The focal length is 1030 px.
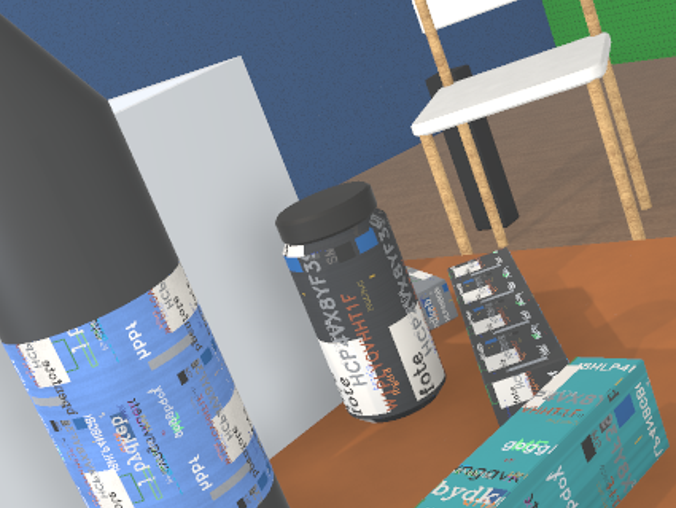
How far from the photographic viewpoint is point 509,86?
2.369 meters

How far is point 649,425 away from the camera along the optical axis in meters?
0.459

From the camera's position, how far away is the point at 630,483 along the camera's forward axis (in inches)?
17.63

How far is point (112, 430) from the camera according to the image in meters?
0.438

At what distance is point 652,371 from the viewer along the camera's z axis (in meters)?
0.542

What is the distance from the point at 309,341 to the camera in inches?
25.02
